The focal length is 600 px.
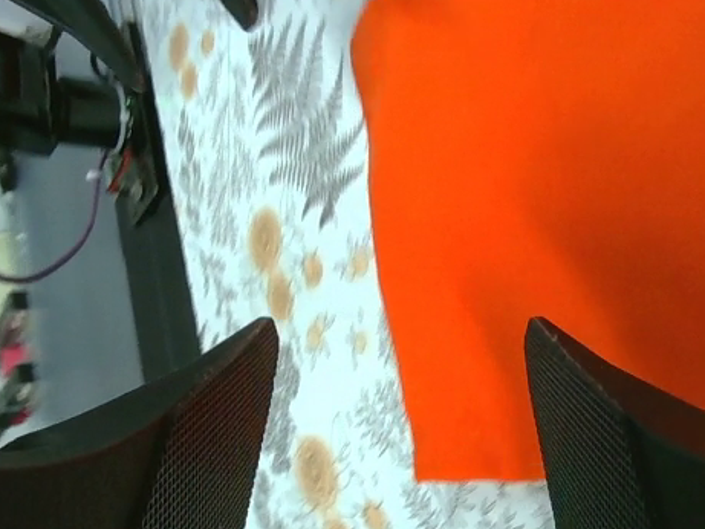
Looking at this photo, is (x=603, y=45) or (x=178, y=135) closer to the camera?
(x=603, y=45)

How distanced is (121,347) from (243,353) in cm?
52.6

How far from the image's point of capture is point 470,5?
0.224 metres

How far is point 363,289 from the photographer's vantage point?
318mm

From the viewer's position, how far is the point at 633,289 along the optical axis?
181 millimetres

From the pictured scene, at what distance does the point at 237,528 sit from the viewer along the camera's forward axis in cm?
11.9

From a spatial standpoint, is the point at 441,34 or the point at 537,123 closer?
the point at 537,123

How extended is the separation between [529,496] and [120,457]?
7.99 inches

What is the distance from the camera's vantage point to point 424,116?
24.4 centimetres

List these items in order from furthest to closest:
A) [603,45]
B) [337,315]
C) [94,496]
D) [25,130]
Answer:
[25,130] > [337,315] > [603,45] > [94,496]

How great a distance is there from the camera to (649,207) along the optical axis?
0.173m

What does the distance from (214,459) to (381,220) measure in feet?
0.561

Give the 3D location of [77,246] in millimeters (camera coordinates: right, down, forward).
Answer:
(-301, -20, 687)

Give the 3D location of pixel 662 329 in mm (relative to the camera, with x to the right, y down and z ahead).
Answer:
(94, 20, 174)

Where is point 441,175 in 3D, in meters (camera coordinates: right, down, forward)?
(0.036, -0.036, 0.238)

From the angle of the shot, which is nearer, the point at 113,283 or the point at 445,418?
the point at 445,418

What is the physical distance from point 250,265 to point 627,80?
0.284 metres

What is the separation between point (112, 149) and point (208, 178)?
0.166 meters

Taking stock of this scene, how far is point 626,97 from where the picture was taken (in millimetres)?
179

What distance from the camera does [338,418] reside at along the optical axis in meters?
0.333

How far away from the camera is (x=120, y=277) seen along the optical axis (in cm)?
60.9

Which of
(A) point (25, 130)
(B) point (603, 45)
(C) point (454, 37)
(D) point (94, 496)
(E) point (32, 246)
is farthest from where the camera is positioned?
(E) point (32, 246)

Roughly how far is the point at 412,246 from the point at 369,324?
77 millimetres
